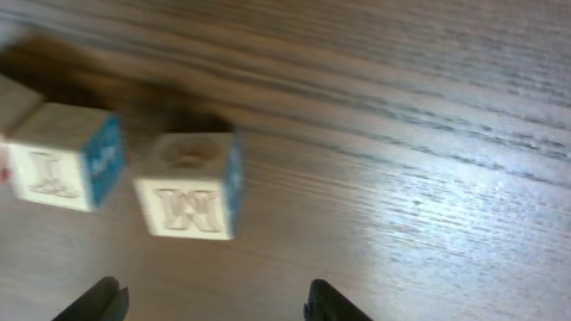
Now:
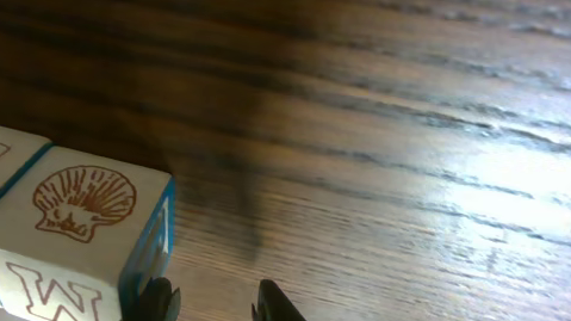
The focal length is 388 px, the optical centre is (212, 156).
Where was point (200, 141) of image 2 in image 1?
[161, 101]
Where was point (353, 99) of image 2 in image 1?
[237, 77]
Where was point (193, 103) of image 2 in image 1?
[157, 79]
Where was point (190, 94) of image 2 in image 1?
[155, 74]
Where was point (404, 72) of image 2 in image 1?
[259, 63]
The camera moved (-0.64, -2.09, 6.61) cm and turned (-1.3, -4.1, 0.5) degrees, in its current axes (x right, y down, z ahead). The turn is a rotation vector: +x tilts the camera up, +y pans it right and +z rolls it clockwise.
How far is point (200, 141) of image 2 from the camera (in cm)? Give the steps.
In image 1: (161, 101)
Lens distortion: small
With the camera's turn undone = (161, 101) rotated by (1.3, 4.1, -0.5) degrees = (188, 93)
Parallax in y = 93 - 141 = -48 px
Pixels from centre = 93 - 156 = -63 px
Depth = (focal length * move down - pixels from centre * move ahead) / parallax = (388 * (-2.09) - (-63) * 6.61) / (-48) = (-810.92 - (-416.43)) / (-48) = -394.49 / (-48) = 8.2 cm
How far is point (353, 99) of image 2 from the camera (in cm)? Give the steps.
In image 1: (237, 77)
Lens distortion: small
With the camera's turn undone = (237, 77) rotated by (1.3, 4.1, -0.5) degrees = (265, 67)
Parallax in x = 265 - 353 = -88 px
Pixels from centre = 265 - 212 = 53 px
Depth = (focal length * move right - pixels from centre * move ahead) / parallax = (388 * (-0.64) - 53 * 6.61) / (-88) = (-248.32 - 350.33) / (-88) = -598.65 / (-88) = 6.8 cm
